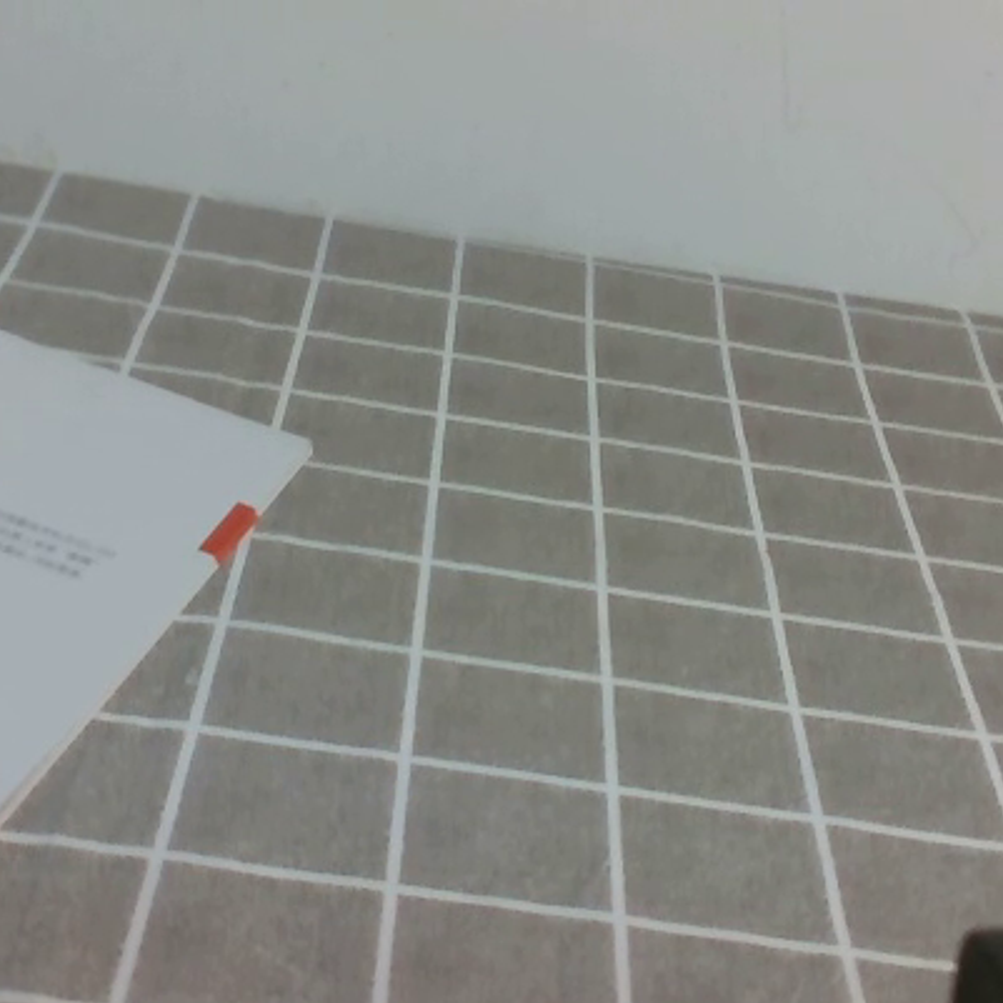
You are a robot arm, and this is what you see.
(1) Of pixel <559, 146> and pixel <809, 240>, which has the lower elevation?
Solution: Pixel <809, 240> is lower.
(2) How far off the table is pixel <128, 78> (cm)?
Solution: Its height is 3.7 cm.
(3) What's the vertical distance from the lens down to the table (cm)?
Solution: The camera is at 23.7 cm.
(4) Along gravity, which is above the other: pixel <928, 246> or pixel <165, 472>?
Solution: Pixel <928, 246> is higher.
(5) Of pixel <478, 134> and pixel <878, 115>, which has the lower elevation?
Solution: It's pixel <478, 134>.
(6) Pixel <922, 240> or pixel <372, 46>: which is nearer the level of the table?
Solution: Pixel <922, 240> is lower.
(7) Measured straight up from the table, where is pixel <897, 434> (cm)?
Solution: Its height is 0.0 cm.
